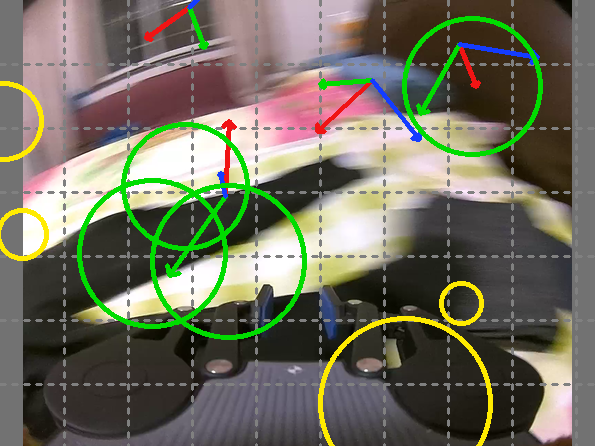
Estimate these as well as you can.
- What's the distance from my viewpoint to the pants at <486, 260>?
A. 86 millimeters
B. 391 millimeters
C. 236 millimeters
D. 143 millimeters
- C.
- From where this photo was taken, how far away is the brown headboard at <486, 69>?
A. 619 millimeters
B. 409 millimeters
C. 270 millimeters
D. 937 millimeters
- B.
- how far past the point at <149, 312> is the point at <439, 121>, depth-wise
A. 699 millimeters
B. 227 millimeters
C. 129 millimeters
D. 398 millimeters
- B.
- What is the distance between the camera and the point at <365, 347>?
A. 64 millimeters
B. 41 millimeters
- A.
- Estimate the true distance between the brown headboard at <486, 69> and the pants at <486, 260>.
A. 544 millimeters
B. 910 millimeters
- A.
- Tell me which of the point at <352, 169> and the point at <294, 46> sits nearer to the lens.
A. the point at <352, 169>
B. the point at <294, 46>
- A.
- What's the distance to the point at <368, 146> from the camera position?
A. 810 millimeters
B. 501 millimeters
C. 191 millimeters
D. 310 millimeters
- B.
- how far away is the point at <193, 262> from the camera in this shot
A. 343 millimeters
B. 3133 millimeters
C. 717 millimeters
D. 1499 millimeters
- A.
